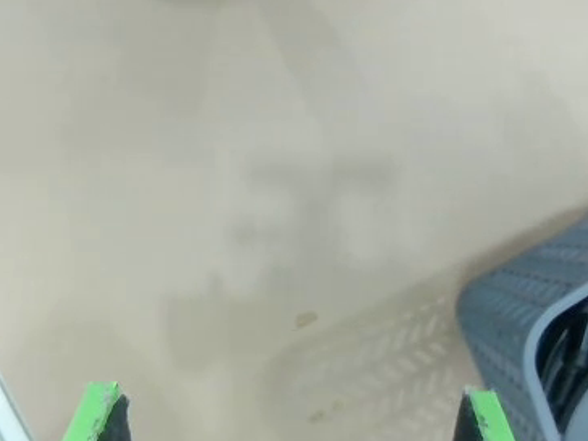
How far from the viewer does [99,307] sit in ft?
1.08

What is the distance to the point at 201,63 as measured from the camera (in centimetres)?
32.7

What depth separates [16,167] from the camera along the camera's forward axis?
32.6cm

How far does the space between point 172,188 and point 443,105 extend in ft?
0.54

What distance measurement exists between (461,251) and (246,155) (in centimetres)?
13.5

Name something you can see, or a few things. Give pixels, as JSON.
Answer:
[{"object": "basket", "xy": [524, 307]}]

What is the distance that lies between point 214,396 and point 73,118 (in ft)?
0.60

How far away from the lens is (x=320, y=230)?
13.00 inches

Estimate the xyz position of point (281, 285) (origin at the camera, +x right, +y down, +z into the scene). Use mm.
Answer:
(-7, 36, 330)

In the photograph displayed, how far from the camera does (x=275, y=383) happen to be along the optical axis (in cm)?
33.2

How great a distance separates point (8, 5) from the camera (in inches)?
12.72

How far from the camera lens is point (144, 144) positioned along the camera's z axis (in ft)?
1.07

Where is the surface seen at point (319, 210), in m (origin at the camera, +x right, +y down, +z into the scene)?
(0.014, -0.005, 0.330)

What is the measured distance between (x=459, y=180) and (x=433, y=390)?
0.409ft

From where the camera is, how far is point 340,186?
12.99 inches
